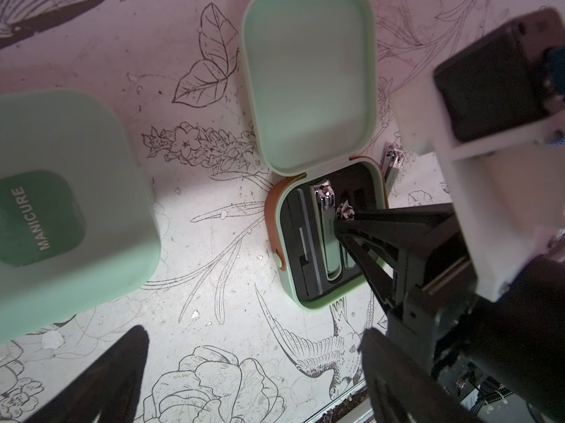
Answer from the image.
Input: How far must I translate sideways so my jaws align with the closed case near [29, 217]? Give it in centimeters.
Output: left: 11.1
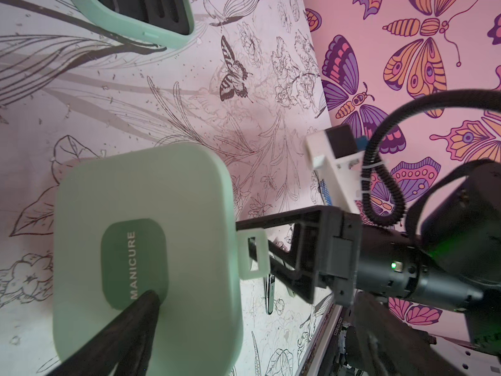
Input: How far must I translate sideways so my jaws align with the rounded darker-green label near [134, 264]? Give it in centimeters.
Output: left: 5.9
